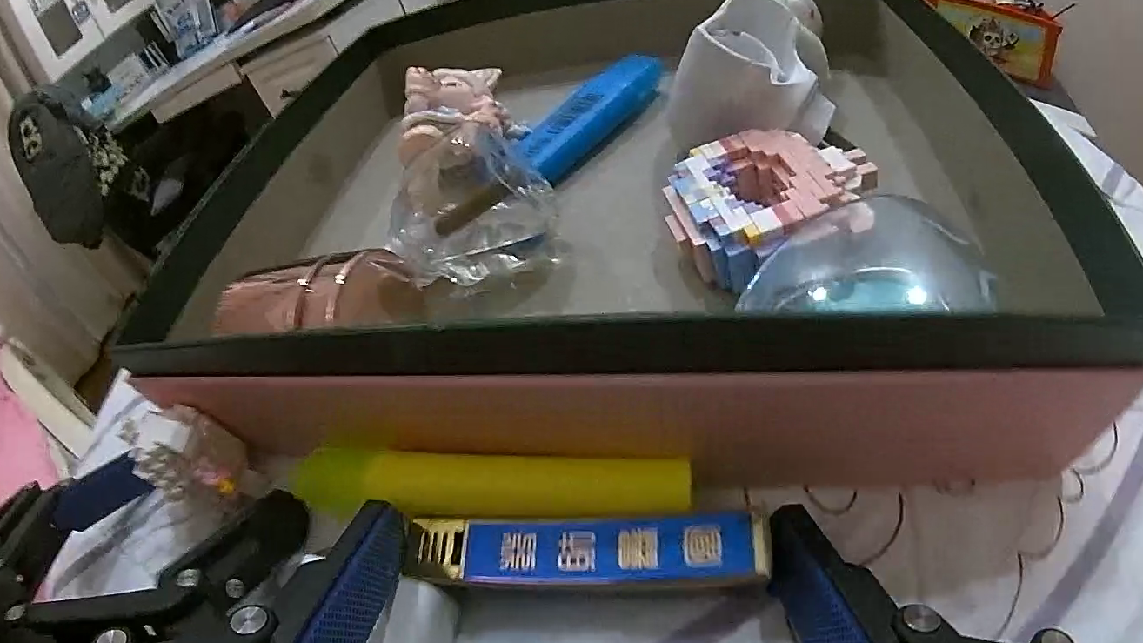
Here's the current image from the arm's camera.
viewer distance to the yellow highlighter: 12.3 centimetres.
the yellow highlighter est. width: 1.3 centimetres.
